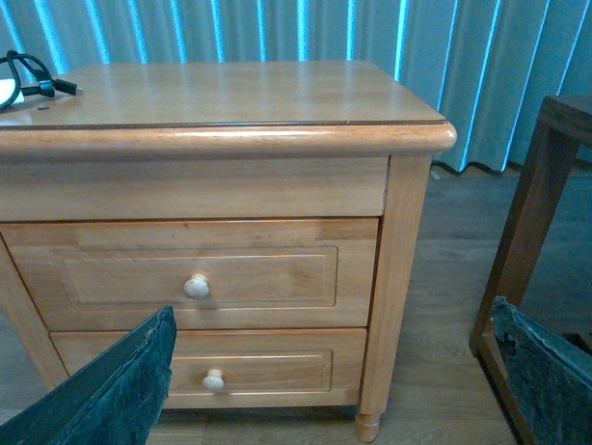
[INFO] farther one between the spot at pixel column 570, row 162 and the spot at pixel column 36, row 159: the spot at pixel column 570, row 162
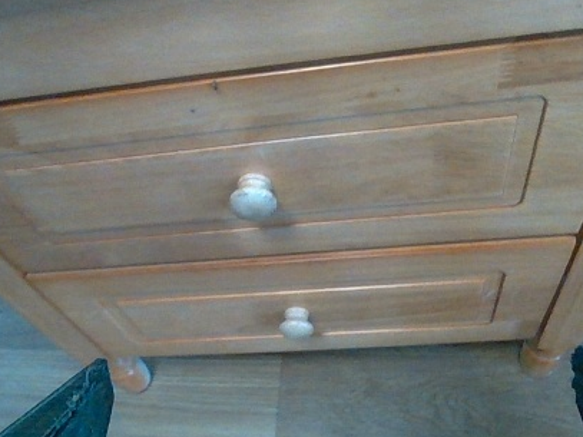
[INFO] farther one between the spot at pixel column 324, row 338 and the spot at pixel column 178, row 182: the spot at pixel column 324, row 338
